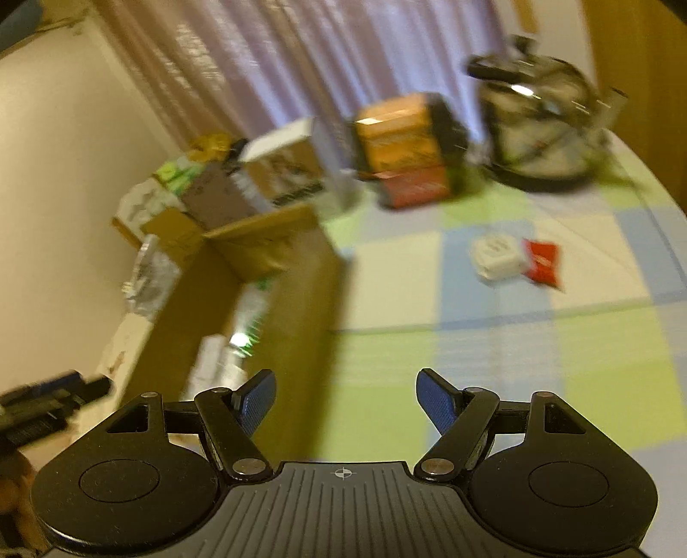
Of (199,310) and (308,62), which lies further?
(308,62)

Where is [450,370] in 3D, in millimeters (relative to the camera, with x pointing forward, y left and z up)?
(328, -116, -78)

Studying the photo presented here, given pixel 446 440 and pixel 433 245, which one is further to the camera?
pixel 433 245

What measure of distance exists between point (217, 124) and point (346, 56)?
31.59 inches

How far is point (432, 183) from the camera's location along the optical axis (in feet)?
1.56

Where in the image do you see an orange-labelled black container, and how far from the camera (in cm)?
[403,162], 44.8 cm

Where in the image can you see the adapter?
(493, 257)

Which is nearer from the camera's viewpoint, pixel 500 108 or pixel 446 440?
pixel 446 440

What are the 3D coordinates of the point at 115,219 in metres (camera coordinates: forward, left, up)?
(1.108, 0.980, 0.341)

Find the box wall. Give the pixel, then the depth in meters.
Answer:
(300, 301), 0.369 meters

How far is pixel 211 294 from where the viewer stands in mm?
507

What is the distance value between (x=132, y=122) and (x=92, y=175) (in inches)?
17.80

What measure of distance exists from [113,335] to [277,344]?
1525 millimetres

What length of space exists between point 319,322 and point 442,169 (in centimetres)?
29.4

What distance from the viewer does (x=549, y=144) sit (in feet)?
1.19

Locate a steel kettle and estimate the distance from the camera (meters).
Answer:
(537, 129), 0.361 meters

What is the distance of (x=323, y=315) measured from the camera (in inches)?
16.59

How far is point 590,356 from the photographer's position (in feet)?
0.85

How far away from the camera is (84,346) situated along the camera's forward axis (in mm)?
1182

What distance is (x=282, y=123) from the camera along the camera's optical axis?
1.41 metres

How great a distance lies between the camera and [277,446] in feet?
0.95
